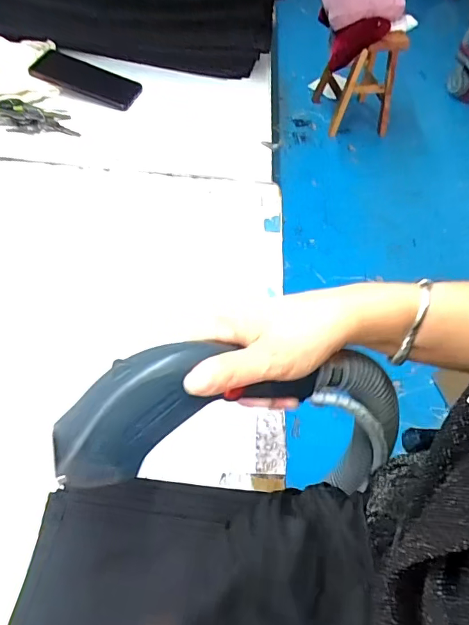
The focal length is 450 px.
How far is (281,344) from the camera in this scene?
0.293m

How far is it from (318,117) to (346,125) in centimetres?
24.4

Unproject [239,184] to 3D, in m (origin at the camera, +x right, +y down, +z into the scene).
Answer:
(0.007, -0.182, 0.635)

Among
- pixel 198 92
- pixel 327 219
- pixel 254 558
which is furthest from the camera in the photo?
pixel 327 219

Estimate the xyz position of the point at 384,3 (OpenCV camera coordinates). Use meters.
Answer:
(0.659, -1.362, 1.972)

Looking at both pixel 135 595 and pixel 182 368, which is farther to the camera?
pixel 135 595

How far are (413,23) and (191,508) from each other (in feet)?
7.964

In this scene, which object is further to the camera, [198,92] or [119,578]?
[198,92]

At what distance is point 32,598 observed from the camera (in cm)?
32.8

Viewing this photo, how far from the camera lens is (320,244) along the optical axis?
186.8 centimetres

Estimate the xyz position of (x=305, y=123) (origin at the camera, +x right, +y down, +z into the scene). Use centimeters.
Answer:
(38.0, -101.2, 240.1)

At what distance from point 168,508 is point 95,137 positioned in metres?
0.563

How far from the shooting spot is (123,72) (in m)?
0.774

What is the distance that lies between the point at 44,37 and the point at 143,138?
266 millimetres

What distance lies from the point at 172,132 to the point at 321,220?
1217 mm

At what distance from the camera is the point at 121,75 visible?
2.528 ft

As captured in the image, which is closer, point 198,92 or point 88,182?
point 88,182

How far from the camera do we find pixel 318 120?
8.133 feet

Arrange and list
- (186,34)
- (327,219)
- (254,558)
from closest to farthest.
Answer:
(254,558) < (186,34) < (327,219)

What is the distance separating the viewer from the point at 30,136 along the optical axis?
2.179ft

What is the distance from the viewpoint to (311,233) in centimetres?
186.2

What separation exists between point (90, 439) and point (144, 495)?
120 millimetres

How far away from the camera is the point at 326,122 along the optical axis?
2.468m
